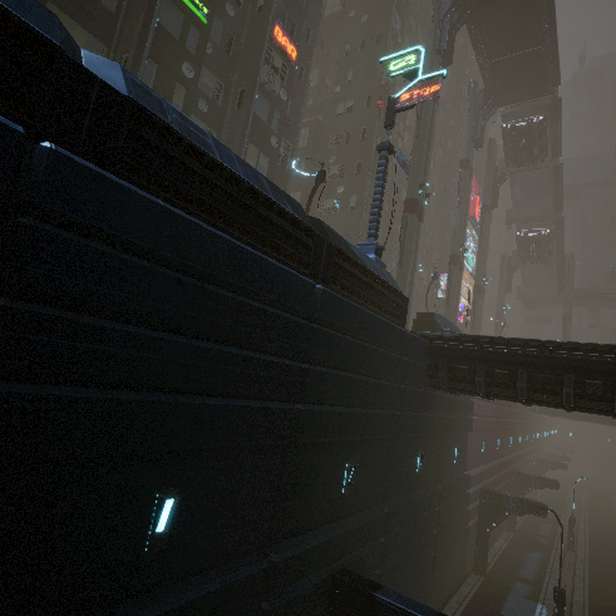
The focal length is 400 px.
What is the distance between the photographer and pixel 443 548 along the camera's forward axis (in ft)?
60.8

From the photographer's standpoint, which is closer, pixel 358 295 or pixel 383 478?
pixel 358 295

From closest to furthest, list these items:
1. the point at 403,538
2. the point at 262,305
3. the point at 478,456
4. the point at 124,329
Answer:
the point at 124,329 → the point at 262,305 → the point at 403,538 → the point at 478,456

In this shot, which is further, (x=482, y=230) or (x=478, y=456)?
(x=482, y=230)

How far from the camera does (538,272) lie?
53.9 metres

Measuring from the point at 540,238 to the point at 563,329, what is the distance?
36.7 feet

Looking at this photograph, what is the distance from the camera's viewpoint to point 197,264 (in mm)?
6487

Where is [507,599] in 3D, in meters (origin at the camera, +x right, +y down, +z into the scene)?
(10.62, 15.53, 21.21)

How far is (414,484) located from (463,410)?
6.47m

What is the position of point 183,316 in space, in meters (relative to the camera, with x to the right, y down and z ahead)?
(-1.95, 0.14, 6.30)

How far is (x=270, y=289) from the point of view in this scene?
7.96 meters

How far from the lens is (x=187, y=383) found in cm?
640

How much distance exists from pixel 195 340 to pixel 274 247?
10.9ft

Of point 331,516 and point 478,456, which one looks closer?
point 331,516

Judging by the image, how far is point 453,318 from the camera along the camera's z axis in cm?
3411

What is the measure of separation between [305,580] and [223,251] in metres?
8.09

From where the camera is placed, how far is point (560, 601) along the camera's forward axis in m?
17.2

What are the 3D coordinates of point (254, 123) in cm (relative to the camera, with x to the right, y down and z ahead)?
(-290, -982, 2149)

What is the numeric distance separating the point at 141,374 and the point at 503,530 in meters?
38.0

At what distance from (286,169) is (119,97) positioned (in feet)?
70.4

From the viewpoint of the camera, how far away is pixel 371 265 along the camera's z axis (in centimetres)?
1324

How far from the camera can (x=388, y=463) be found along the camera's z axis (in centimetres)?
1356

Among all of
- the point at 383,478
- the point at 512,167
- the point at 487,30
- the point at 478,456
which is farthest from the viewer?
the point at 512,167
